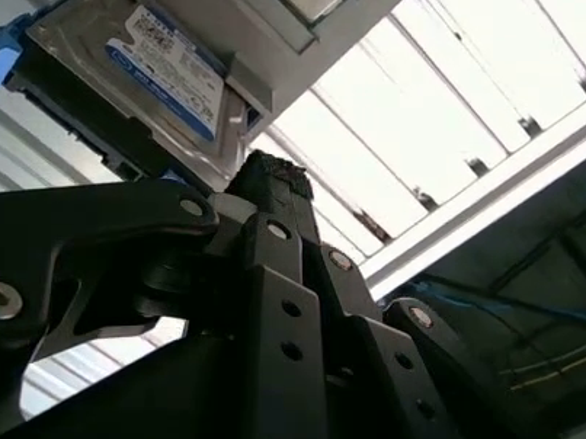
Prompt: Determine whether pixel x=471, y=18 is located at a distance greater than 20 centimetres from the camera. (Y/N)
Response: Y.

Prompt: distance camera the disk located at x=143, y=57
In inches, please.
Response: 9.8

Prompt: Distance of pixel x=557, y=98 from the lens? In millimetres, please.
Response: 375

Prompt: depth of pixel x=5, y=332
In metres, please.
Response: 0.066

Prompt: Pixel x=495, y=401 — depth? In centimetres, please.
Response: 10.5

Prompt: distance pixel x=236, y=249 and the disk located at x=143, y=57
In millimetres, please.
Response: 164

